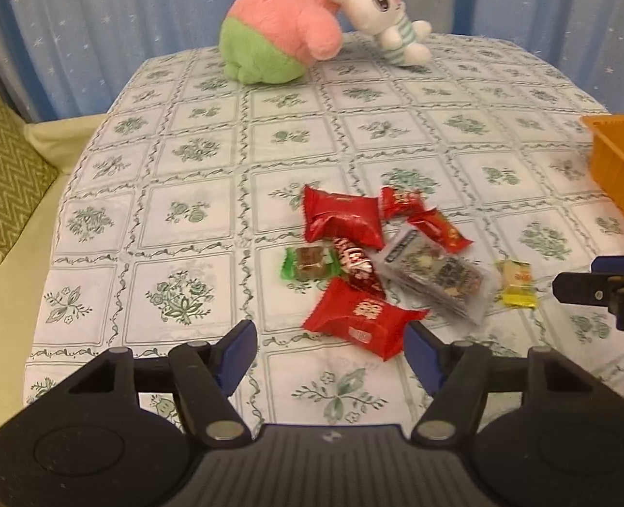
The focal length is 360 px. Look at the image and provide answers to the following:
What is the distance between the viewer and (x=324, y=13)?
0.38 metres

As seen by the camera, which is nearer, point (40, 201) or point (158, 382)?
point (158, 382)

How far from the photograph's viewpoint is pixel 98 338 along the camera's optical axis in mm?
228

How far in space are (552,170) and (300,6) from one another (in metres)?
0.36

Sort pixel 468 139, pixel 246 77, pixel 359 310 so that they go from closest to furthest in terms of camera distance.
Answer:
pixel 359 310
pixel 468 139
pixel 246 77

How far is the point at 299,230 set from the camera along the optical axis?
0.29 m

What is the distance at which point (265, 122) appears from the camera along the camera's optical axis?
388mm

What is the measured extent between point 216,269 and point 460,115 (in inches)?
13.09

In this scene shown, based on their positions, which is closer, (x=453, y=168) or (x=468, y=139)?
(x=453, y=168)

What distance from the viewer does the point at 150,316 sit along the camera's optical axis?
0.794 ft

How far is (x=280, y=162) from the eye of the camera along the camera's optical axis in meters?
0.34

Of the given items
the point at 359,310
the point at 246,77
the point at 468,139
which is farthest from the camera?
the point at 246,77

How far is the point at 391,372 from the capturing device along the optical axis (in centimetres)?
21.4

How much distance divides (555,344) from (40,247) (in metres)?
1.03

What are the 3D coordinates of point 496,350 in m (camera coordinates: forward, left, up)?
(0.216, -0.124, -0.067)

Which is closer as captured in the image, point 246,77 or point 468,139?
point 468,139

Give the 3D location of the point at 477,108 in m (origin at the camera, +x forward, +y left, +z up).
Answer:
(0.401, -0.210, 0.184)

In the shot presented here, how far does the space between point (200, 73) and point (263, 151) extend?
263 millimetres

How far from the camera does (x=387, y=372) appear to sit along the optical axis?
214 mm

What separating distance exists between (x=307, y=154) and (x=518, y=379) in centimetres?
30.2

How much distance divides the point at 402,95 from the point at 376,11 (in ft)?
0.41

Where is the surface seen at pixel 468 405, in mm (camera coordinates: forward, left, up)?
(68, -33, -33)

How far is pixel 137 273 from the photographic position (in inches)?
10.45
